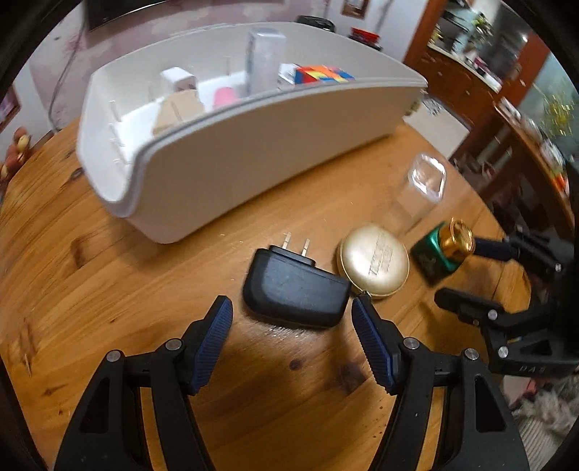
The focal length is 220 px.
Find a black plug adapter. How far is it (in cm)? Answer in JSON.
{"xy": [295, 288], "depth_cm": 11.4}
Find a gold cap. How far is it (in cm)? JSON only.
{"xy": [443, 250], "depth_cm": 13.2}
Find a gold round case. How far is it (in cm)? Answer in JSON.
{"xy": [375, 261], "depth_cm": 13.4}
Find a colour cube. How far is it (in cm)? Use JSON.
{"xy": [322, 74], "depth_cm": 17.0}
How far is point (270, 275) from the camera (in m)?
0.115
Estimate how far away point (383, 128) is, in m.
0.198
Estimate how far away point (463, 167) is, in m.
1.002
